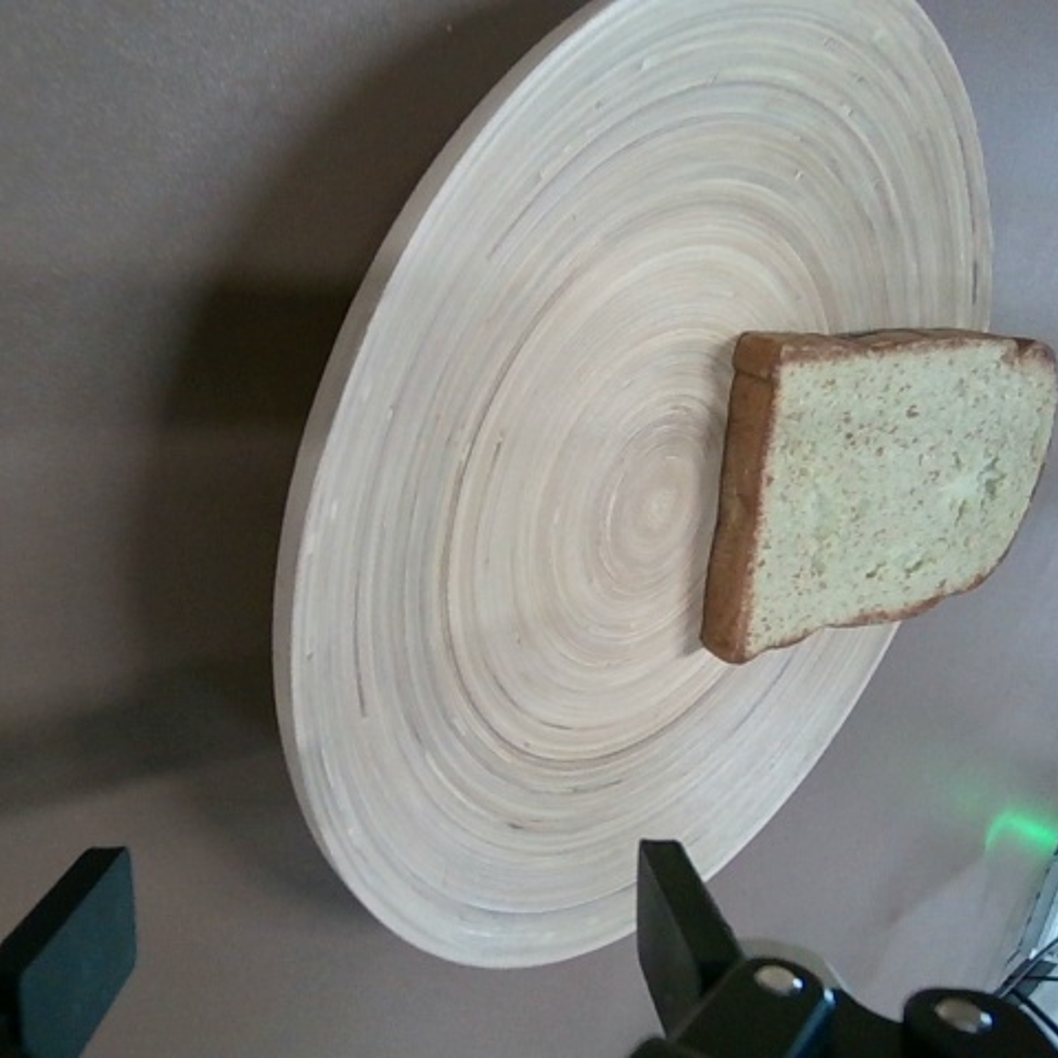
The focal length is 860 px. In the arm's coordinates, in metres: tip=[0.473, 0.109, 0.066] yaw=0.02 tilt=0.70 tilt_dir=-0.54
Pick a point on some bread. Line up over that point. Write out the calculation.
Bread: pixel (884, 450)
Spot straight below the gripper: (316, 778)
Gap right in the image ≈ 0.230 m
Gap up in the image ≈ 0.024 m
Image right, in the arm's axes = (cos(yaw), sin(yaw)) = (cos(0.02), sin(0.02)) = (1.000, 0.020)
Image up, in the arm's axes = (-sin(yaw), cos(yaw)) = (-0.020, 1.000)
Move = gap right · image right + gap up · image up = 0.230 · (1.000, 0.020) + 0.024 · (-0.020, 1.000) = (0.230, 0.029) m
New position = tip + move = (0.473, 0.109) + (0.230, 0.029) = (0.703, 0.138) m
Length of the move = √(0.230² + 0.029²) = 0.232 m
Lined up before the move (within 0.02 m)? 0.232 ≥ 0.02, so no
